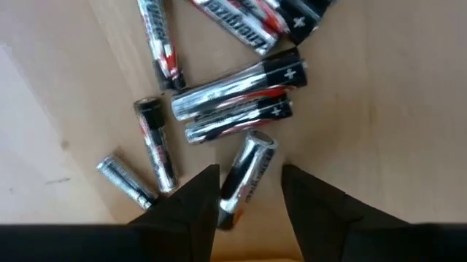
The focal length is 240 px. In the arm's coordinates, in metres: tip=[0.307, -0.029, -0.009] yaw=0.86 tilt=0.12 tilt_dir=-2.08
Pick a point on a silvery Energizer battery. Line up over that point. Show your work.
Silvery Energizer battery: pixel (255, 155)
Where the gripper would land: (257, 174)
Offset right in the picture ≈ -0.001 m
Offset up in the picture ≈ 0.016 m
Picture right, in the arm's axes = (cos(yaw), sin(yaw)) = (cos(0.86), sin(0.86)) = (0.652, 0.758)
Picture up, in the arm's axes = (-sin(yaw), cos(yaw)) = (-0.758, 0.652)
Move = offset right · picture right + offset up · picture up = -0.001 · (0.652, 0.758) + 0.016 · (-0.758, 0.652) = (-0.013, 0.010) m
Goal = tip + move = (0.307, -0.029) + (-0.013, 0.010) = (0.294, -0.019) m
Distance to move = √((-0.013)² + 0.010²) = 0.016 m
Lined up before the move (within 0.02 m)? 0.016 < 0.02, so yes
